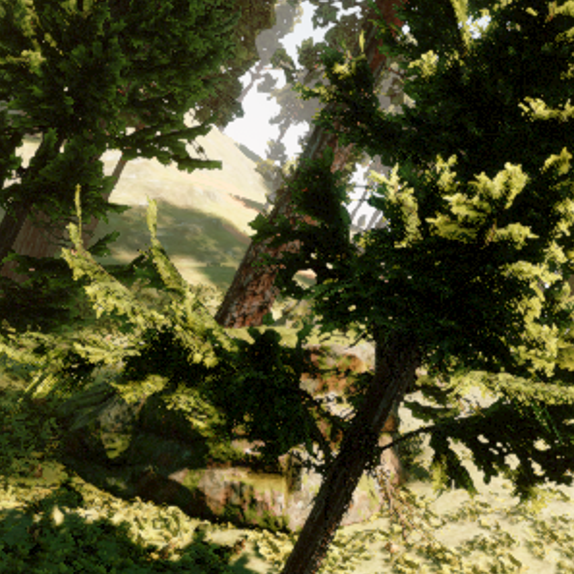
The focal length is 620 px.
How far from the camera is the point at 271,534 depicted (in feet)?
55.2

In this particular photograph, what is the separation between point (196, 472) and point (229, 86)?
27.7m

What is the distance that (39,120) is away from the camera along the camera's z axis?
16.6 metres

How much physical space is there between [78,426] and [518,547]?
43.2ft

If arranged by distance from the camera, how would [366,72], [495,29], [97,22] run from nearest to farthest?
1. [495,29]
2. [366,72]
3. [97,22]

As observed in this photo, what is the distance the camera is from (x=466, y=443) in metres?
9.78

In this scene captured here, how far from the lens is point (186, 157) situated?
1780 centimetres

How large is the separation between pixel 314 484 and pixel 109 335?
15948 millimetres

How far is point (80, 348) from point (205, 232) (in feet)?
140

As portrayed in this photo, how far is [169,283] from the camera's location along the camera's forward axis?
9293 mm

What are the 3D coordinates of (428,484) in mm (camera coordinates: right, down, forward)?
(4515, 6074, 19262)

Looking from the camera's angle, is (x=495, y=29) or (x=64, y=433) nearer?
(x=495, y=29)

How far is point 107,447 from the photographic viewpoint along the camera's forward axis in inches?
753

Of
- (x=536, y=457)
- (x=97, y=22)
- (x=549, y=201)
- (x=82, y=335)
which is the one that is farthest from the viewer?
(x=82, y=335)

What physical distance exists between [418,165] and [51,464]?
592 inches

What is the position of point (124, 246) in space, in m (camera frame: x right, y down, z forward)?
(-10.86, -3.04, 44.93)

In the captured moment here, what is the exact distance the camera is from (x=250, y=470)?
1766 cm

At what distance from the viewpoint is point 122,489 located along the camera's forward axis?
1875 cm

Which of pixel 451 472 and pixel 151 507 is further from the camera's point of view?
pixel 151 507

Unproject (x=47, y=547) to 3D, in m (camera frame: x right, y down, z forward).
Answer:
(-5.34, 5.93, 15.67)

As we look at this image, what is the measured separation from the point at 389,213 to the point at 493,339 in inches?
101

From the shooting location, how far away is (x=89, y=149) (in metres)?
15.0

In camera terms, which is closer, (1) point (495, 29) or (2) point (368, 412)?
(1) point (495, 29)
